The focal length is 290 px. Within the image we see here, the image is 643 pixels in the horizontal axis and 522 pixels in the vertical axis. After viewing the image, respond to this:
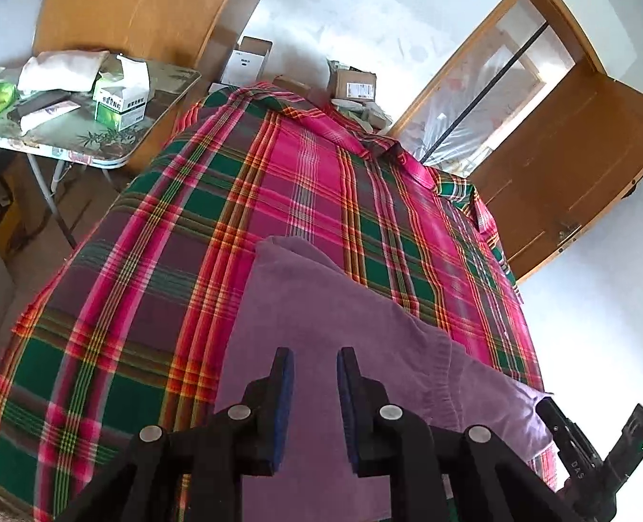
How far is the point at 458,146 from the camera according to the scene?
184.6cm

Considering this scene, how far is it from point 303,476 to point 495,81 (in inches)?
86.19

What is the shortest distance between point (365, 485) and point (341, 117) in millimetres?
1323

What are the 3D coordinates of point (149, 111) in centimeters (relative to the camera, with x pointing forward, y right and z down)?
(51.3, -38.2, -34.4)

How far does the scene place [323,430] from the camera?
6.91 inches

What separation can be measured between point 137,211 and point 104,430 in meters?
0.18

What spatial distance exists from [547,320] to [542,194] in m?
0.71

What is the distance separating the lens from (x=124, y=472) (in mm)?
47

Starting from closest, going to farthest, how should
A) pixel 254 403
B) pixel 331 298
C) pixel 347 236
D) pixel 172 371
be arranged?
pixel 254 403
pixel 172 371
pixel 331 298
pixel 347 236

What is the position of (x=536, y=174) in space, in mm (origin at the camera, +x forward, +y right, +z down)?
(1352, 1288, -544)

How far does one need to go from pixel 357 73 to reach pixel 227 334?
1398 millimetres

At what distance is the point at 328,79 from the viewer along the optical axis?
1.30 m

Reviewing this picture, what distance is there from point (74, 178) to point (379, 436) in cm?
127.0

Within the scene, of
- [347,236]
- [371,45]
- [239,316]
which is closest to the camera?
[239,316]

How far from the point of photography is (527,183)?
1.41 m

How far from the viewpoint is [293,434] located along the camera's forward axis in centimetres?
16.6

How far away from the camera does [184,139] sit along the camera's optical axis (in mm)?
316

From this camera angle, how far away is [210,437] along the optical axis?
6.4 centimetres

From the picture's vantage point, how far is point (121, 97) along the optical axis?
0.38 m

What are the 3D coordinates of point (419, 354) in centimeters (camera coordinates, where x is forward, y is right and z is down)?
(25.8, 9.3, 8.8)

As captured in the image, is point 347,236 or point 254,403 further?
point 347,236

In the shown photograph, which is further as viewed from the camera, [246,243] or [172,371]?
[246,243]

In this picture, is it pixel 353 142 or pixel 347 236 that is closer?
pixel 347 236
